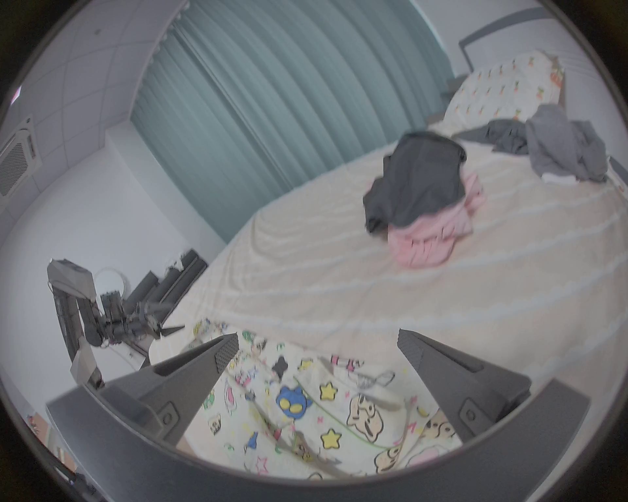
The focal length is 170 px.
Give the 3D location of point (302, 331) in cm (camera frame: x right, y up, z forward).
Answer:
(-1.9, -13.6, 27.0)

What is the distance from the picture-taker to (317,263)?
398 mm

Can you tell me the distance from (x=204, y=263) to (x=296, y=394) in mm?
2643

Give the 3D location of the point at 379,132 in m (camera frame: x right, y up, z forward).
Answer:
(0.509, 0.917, 1.090)

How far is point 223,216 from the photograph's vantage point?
2148 millimetres

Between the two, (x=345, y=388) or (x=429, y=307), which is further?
(x=429, y=307)

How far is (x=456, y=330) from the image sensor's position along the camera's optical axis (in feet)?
0.474

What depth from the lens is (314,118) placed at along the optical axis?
3.747 feet

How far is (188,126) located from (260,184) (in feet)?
3.708

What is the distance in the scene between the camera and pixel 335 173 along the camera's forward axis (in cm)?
100.5

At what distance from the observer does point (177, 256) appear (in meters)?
2.020

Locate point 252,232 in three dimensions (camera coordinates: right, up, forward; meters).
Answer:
(-0.379, 0.114, 1.007)

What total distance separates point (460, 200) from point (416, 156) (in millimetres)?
125

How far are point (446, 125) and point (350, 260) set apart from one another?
914 mm

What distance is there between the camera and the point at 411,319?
18.8cm

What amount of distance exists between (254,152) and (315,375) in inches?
69.96

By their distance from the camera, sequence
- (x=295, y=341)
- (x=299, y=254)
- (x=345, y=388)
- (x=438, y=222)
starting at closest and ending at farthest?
1. (x=345, y=388)
2. (x=438, y=222)
3. (x=295, y=341)
4. (x=299, y=254)

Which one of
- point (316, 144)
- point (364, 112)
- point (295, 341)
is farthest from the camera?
point (316, 144)

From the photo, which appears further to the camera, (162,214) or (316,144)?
(162,214)

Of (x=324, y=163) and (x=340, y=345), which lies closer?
(x=340, y=345)

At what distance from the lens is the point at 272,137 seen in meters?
1.321

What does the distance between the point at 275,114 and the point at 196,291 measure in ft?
4.813

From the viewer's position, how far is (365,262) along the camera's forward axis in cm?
31.2
